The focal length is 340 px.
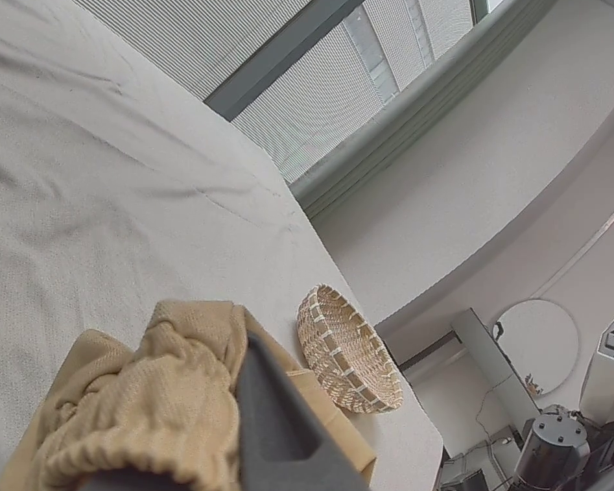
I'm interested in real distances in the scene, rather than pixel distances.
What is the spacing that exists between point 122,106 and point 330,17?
1.056 metres

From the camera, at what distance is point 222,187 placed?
77.2 centimetres

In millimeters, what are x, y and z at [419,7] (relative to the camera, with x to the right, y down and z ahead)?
(642, -1140, 1436)

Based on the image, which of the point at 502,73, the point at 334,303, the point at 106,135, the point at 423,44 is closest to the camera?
the point at 106,135

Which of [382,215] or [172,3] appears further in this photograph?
[382,215]

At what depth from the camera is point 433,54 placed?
5.700 ft

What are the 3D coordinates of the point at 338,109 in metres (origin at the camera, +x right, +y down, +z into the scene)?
(0.189, -0.695, 1.690)

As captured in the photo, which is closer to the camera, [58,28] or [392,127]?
[58,28]

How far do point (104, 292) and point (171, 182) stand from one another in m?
0.303

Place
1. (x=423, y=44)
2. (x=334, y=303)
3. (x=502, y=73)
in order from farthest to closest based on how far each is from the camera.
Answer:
1. (x=502, y=73)
2. (x=423, y=44)
3. (x=334, y=303)

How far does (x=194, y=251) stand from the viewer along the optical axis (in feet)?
1.659

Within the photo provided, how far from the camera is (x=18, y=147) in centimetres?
26.8

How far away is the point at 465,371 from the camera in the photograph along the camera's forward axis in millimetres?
2433

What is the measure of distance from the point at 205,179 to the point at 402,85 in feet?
5.062

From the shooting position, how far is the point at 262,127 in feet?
5.010

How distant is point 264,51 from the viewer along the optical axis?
4.227ft

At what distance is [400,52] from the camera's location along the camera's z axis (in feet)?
5.249

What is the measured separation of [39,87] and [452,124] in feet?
7.204

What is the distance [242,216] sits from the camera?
30.43 inches

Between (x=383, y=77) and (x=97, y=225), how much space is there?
1.728m

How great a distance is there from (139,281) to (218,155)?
0.639m

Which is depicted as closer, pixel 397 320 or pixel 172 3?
pixel 172 3

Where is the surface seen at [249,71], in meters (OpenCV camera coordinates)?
(-0.223, -0.747, 1.304)
